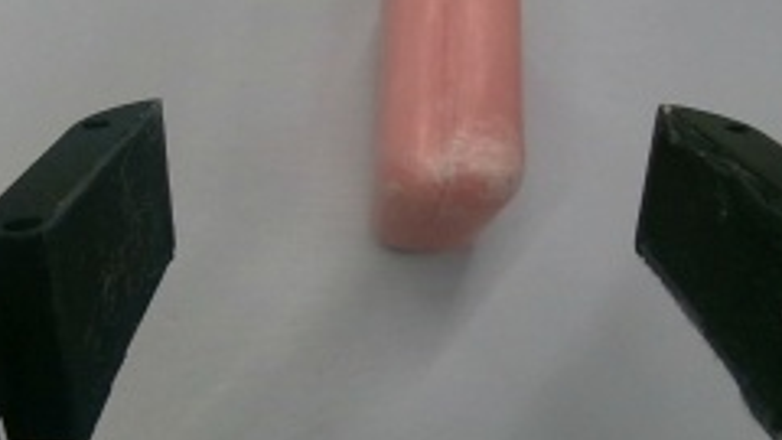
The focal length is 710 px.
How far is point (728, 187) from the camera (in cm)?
8.7
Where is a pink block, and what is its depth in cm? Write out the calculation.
Location: (448, 63)
Edges: (379, 66), (522, 66)
Apparent span = 522 - 379 = 143 px
Actual span: about 3.0 cm
Depth = focal length * actual span / apparent span = 710 * 3.0 / 143 = 14.9 cm
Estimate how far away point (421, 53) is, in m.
0.14
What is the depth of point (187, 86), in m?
0.20
